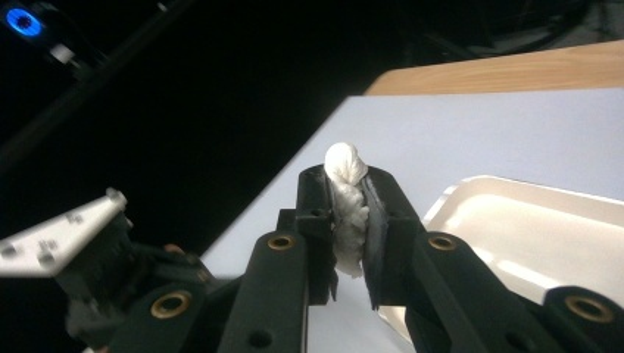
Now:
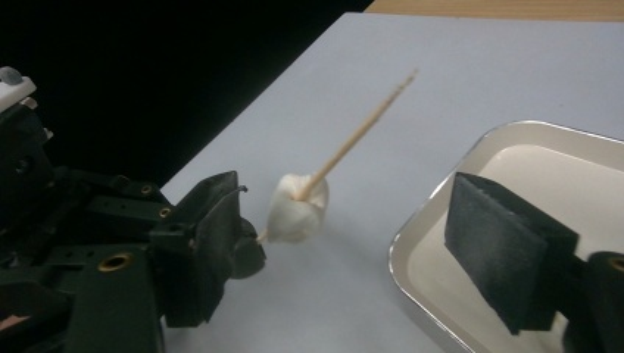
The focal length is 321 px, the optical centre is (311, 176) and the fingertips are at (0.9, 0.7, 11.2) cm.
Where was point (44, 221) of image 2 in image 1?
[129, 284]
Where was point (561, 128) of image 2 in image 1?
[504, 180]
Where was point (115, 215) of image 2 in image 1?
[171, 278]
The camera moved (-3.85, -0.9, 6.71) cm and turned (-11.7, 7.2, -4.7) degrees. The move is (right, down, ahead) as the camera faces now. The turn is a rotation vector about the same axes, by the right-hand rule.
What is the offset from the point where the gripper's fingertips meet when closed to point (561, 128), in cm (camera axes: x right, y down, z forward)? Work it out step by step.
In image 1: (504, 180)
Lens distortion: small
Corrected for the turn = (504, 180) rotated by (11.7, -7.2, 4.7) degrees = (456, 129)
Shift in x = 456 − 561 = -105 px
Pixels from centre = 456 − 311 = 145 px
Depth = (focal length × move right − pixels from centre × move ahead) / shift = (321 × (-3.85) − 145 × 6.71) / (-105) = (-1235.85 − 972.95) / (-105) = -2208.8 / (-105) = 21.0 cm
Right of the camera ≈ 16.5 cm
Down from the camera ≈ -3.1 cm
From the fingertips = (right, down, depth) − fingertips = (16.5, -3.1, 21.0) − (0.9, 0.7, 11.2) = (15.6, -3.8, 9.8) cm
Between the fingers? no
